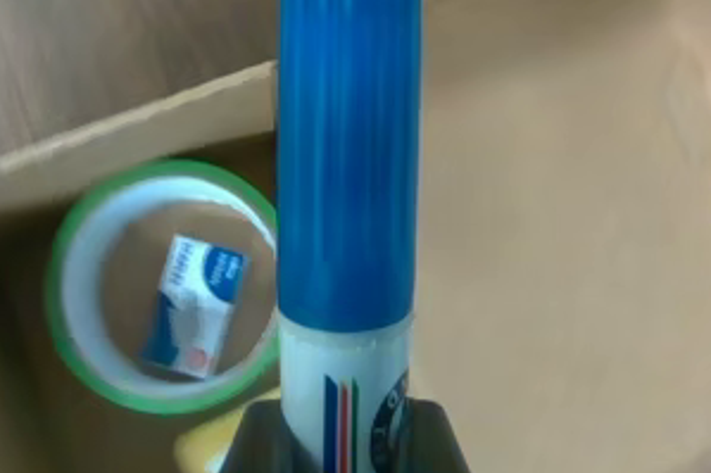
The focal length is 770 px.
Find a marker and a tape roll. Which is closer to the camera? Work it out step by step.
Marker: at (348, 53), depth: about 7.5 cm
Tape roll: at (174, 181), depth: about 28.7 cm
Comparison: 7.5 < 28.7
Closer to the camera: marker
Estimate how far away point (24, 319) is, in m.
0.31
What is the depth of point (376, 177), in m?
0.08
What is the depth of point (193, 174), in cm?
28.4
